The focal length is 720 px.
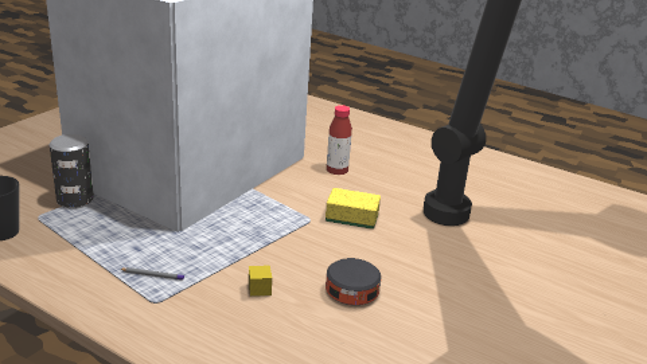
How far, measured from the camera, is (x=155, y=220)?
126.6cm

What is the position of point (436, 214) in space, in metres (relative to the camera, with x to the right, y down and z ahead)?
(0.205, 0.058, 1.321)

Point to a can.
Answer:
(71, 171)

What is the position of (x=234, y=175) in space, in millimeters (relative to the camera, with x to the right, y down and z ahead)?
(-165, -13, 1331)

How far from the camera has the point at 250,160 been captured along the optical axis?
1.361 m

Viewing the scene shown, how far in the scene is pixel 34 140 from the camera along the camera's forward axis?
1.527 meters

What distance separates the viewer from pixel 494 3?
3.705 feet

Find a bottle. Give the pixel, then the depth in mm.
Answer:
(339, 141), 1442 mm

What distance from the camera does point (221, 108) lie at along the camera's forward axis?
48.54 inches

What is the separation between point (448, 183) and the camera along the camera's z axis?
130.4 centimetres

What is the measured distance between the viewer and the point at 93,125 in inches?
49.71

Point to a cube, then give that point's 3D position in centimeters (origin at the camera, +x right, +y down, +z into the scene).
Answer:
[260, 281], at (-9.6, 15.1, 109.1)

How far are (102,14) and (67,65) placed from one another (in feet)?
0.489

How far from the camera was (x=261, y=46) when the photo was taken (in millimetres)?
1278

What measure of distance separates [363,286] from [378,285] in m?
0.030
